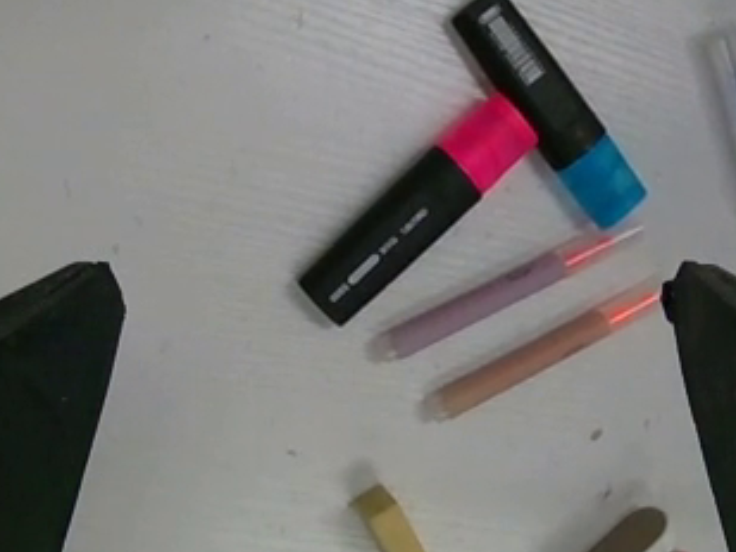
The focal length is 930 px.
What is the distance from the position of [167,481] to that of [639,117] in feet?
0.768

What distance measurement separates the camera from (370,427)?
1.197 ft

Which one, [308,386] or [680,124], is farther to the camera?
[680,124]

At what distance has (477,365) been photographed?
1.227ft

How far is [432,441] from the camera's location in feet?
1.224

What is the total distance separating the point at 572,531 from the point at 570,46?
0.662 feet

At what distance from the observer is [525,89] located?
13.82 inches

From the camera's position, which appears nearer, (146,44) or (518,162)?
(146,44)

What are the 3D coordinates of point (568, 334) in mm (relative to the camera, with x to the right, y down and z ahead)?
(81, 23, 377)

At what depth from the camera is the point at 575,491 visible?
39.4 centimetres

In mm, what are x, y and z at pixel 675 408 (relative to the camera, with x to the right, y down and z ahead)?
(134, 57, 403)

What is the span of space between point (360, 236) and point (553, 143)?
0.279 feet

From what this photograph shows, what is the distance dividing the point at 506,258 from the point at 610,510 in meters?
0.120

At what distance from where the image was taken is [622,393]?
1.296 ft

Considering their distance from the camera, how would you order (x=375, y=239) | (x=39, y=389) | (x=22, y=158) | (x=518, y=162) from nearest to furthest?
1. (x=39, y=389)
2. (x=22, y=158)
3. (x=375, y=239)
4. (x=518, y=162)

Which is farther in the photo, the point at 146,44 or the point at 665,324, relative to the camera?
the point at 665,324

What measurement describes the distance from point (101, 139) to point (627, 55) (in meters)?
0.211

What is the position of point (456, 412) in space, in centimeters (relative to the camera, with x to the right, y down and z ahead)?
(3.5, 5.3, 37.0)

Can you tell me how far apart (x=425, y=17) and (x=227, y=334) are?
139 millimetres

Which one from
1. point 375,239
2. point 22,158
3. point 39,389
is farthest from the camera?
point 375,239

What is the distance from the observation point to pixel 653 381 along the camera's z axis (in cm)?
39.9

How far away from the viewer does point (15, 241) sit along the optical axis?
320 mm

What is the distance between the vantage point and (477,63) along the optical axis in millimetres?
357
